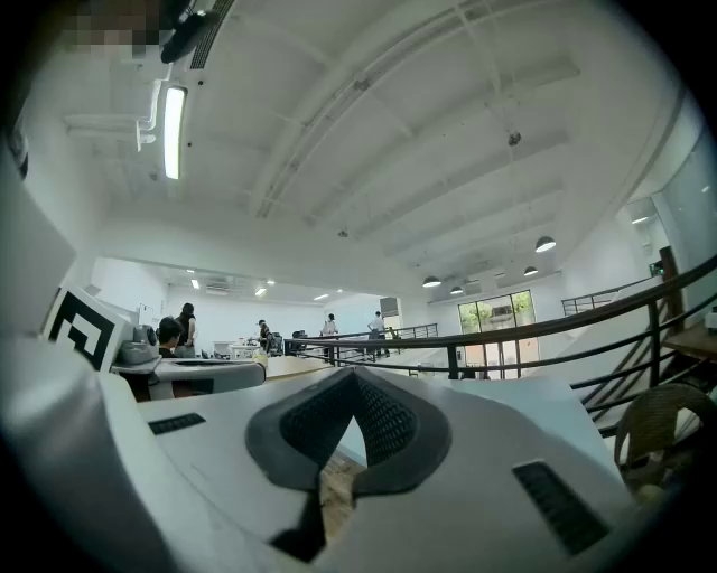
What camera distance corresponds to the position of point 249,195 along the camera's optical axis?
108.32 inches

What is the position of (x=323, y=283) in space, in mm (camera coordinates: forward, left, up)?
(4026, 858, -10)

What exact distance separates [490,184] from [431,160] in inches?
59.42

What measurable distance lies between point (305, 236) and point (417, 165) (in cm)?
284.1

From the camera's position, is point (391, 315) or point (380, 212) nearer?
point (380, 212)

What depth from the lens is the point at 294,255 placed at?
3627mm

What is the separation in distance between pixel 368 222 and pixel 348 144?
87.61 inches

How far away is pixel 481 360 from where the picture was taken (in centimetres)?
628.7

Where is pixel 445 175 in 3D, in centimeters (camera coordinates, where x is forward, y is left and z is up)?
(280.3, -172.0, 215.4)

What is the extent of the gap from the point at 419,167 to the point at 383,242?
265.6 centimetres

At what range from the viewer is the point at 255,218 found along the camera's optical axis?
3.14 metres

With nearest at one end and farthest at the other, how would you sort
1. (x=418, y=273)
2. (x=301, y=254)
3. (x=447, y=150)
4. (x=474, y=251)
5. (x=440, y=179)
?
(x=447, y=150) < (x=440, y=179) < (x=301, y=254) < (x=474, y=251) < (x=418, y=273)

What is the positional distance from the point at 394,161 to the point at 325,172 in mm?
1219

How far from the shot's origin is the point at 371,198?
3468mm

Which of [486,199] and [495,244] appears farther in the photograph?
[495,244]

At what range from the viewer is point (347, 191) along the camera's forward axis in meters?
3.08

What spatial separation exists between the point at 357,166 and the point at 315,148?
0.93 metres

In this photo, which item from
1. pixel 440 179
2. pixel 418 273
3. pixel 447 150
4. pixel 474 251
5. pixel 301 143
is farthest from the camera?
pixel 418 273

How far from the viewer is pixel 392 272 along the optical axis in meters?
5.78

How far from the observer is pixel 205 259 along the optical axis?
247.6 cm

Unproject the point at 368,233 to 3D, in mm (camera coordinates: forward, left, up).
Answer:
(4458, -252, 1356)

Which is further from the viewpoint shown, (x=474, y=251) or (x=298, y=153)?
(x=474, y=251)

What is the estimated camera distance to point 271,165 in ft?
6.71
